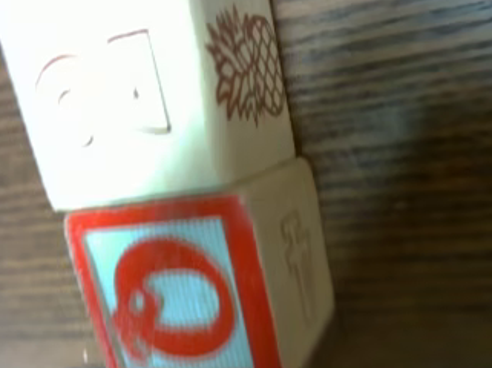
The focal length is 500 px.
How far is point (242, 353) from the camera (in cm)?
7.1
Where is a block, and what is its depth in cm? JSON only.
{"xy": [143, 63], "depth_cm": 6.0}
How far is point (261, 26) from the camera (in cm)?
7.7
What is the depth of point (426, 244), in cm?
8.7
